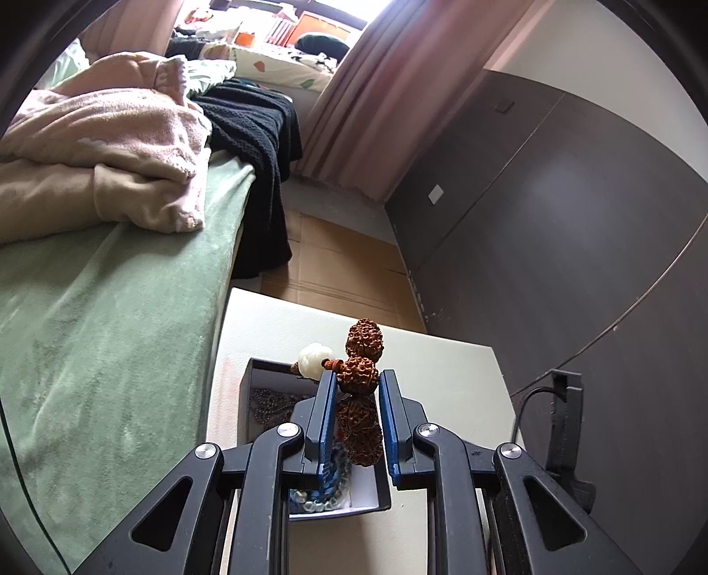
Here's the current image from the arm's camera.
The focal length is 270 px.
The depth of the black box at (266, 380) is 0.20m.
The z-distance from the camera to the spot at (200, 491) is 0.05m.
Along the camera's viewing axis, the spot at (421, 90) is 1.07m out.
In the depth comparison of the spot at (407, 86) and the spot at (280, 492), the closer one is the spot at (280, 492).
The camera is separated from the spot at (183, 333) by 0.22m.
